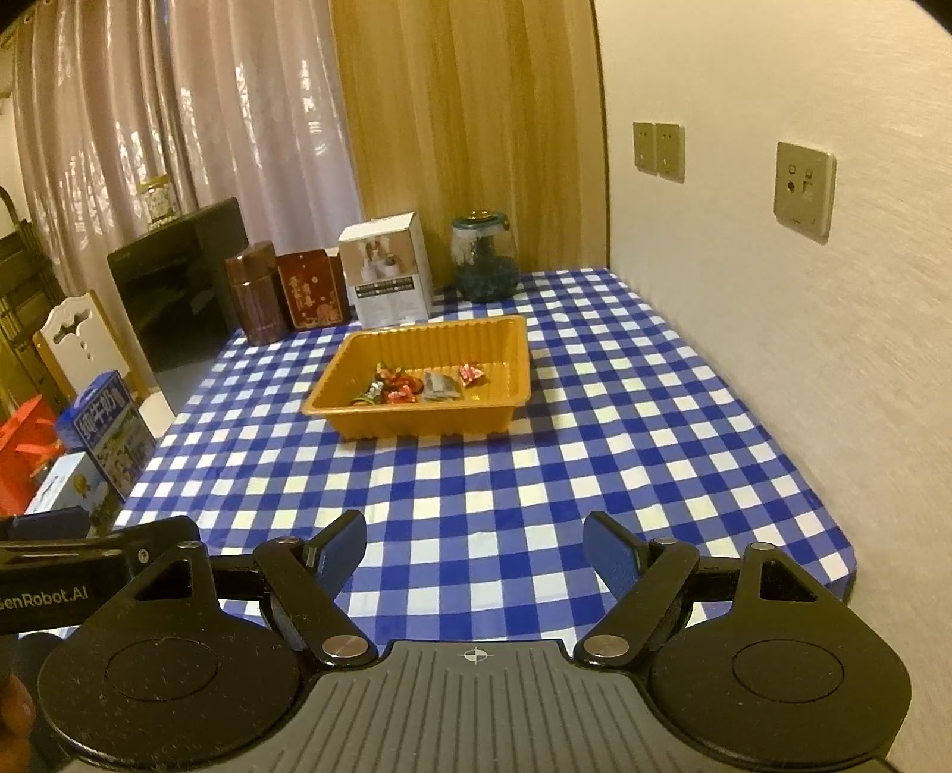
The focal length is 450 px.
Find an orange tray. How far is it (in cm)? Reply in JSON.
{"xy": [494, 342], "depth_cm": 64.8}
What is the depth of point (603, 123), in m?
0.75
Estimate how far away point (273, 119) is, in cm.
130.9
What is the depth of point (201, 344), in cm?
100.6
